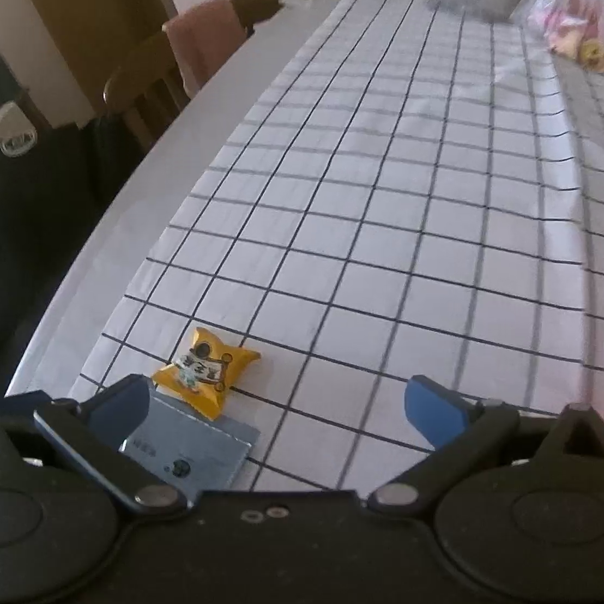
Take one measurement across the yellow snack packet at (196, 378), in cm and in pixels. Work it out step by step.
Physical span ≈ 4.3 cm
Endpoints: (183, 399), (222, 342)
Apparent span = √((222 − 183)² + (399 − 342)²) = 69 px
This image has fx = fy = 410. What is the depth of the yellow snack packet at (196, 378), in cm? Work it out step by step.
Distance = focal length × physical span ÷ apparent span = 410 × 4.3 ÷ 69 = 25.6 cm
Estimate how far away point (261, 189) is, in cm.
35.4
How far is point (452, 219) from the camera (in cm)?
28.6
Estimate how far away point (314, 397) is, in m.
0.240
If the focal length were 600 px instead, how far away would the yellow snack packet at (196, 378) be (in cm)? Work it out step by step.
Distance = focal length × physical span ÷ apparent span = 600 × 4.3 ÷ 69 = 37.4 cm
